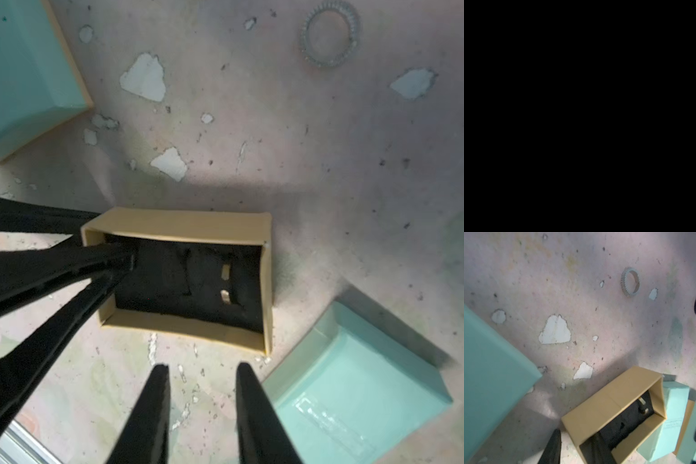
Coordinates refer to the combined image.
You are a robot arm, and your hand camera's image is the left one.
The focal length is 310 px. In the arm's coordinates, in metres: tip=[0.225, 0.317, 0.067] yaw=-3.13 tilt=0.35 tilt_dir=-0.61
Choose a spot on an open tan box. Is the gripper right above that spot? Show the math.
Open tan box: at (179, 223)
Going straight down, the gripper lands at: (225, 292)
Gap right in the picture ≈ -0.021 m
Gap up in the picture ≈ 0.030 m
Picture right, in the arm's axes = (cos(yaw), sin(yaw)) = (cos(-3.13), sin(-3.13)) = (-1.000, -0.012)
Picture up, in the arm's axes = (-sin(yaw), cos(yaw)) = (0.012, -1.000)
Move = gap right × picture right + gap up × picture up = -0.021 × (-1.000, -0.012) + 0.030 × (0.012, -1.000) = (0.021, -0.030) m
Target = tip + move = (0.225, 0.317) + (0.021, -0.030) = (0.246, 0.287) m
Distance to move = √(0.021² + (-0.030)²) = 0.037 m
Lined up (within 0.02 m)? 0.037 ≥ 0.02, so no
